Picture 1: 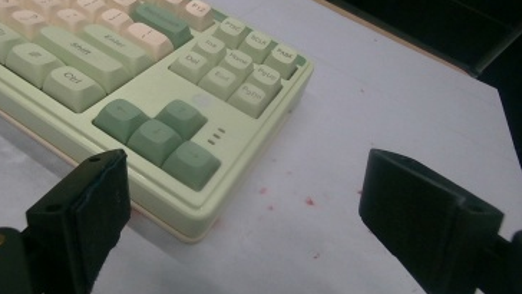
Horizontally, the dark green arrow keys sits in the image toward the left.
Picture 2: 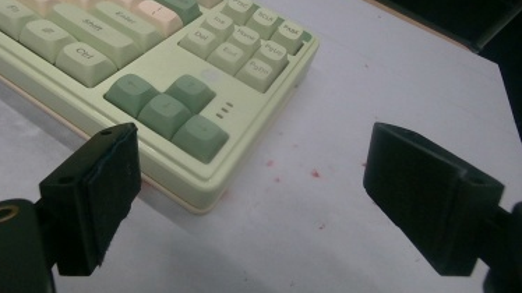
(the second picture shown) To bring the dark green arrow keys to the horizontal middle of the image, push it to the right.
